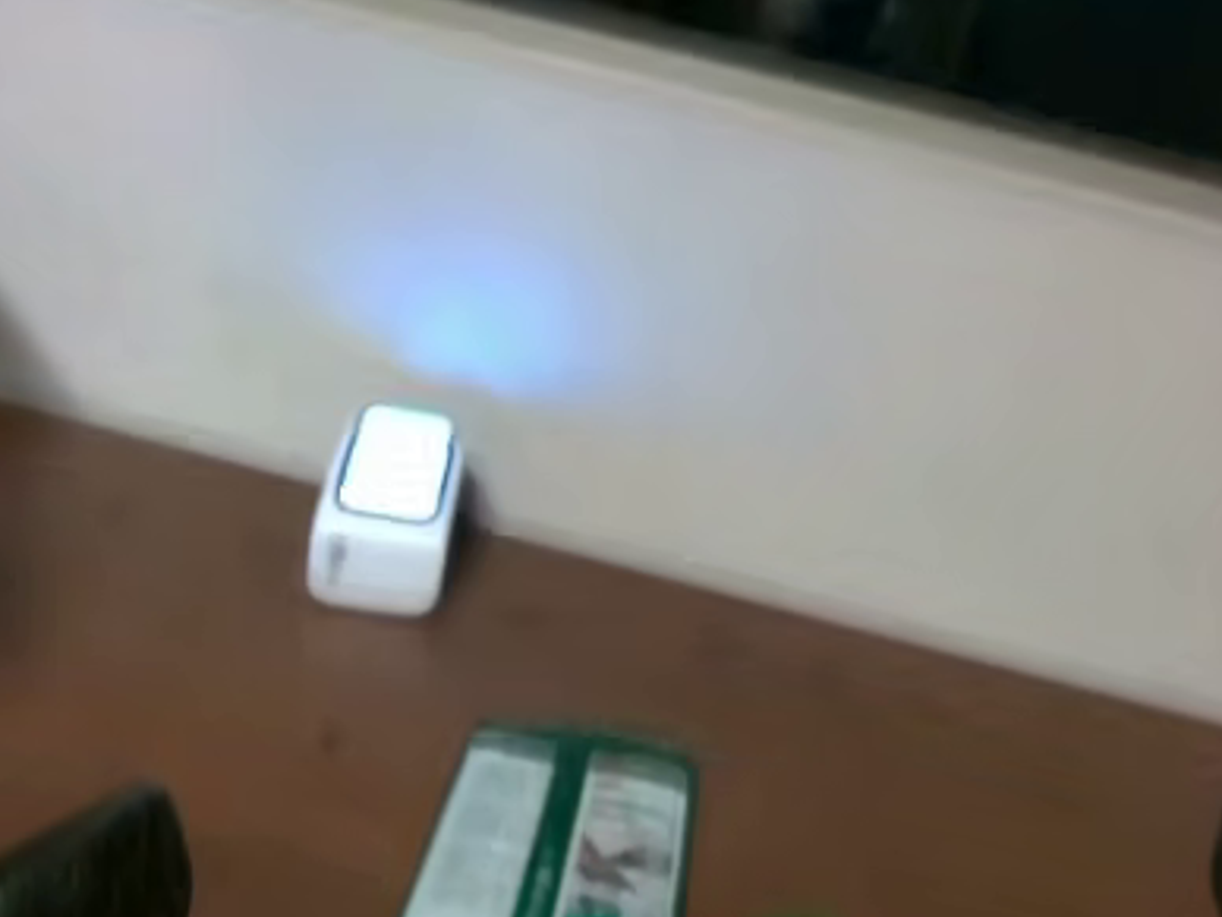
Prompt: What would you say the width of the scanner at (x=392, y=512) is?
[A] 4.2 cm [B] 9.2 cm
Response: [B] 9.2 cm

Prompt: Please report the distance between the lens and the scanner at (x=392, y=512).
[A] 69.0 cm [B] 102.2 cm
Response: [A] 69.0 cm

